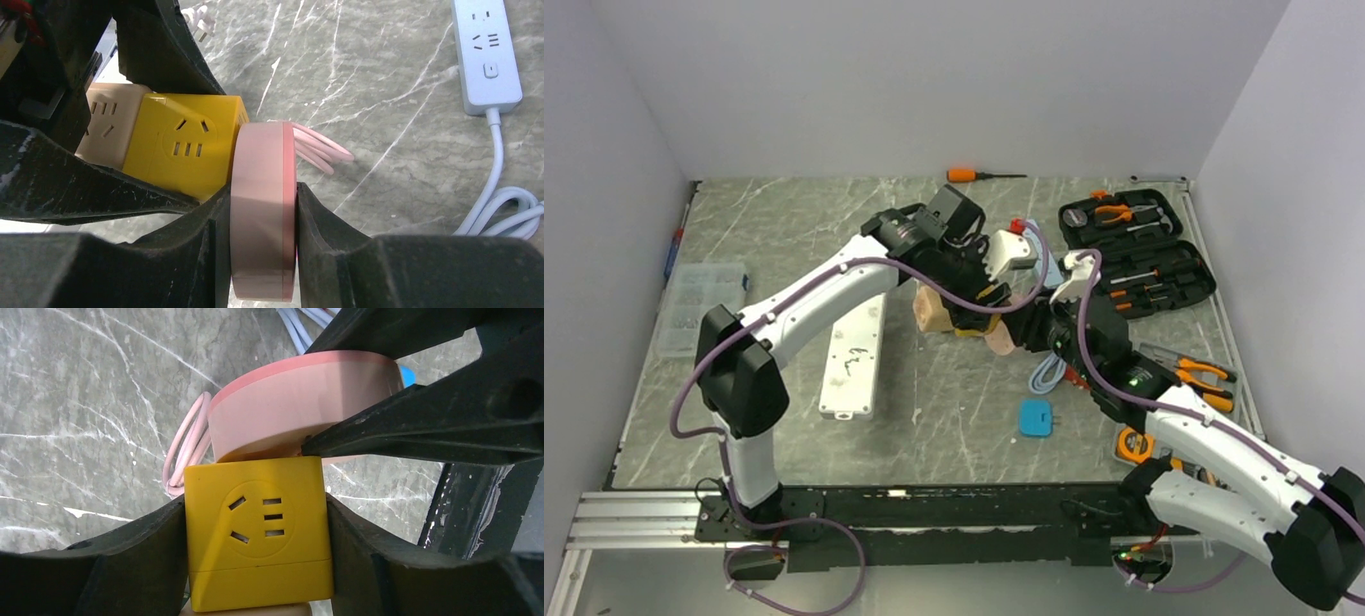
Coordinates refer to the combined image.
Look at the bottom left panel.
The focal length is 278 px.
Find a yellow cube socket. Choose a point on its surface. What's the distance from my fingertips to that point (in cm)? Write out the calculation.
Where the fingertips would meet: pixel (260, 496), depth ≈ 14.9 cm
Yellow cube socket: pixel (260, 526), depth ≈ 11.2 cm
Ahead = object depth − fingertip depth = 11.2 − 14.9 = -3.7 cm
Right of the fingertips ≈ 0.2 cm
Down from the fingertips ≈ 0.8 cm
Total distance = √(ahead² + right² + down²) = √((-3.7)² + 0.2² + 0.8²) = 3.8 cm
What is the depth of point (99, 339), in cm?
28.7
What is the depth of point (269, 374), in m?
0.10
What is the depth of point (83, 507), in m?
0.32
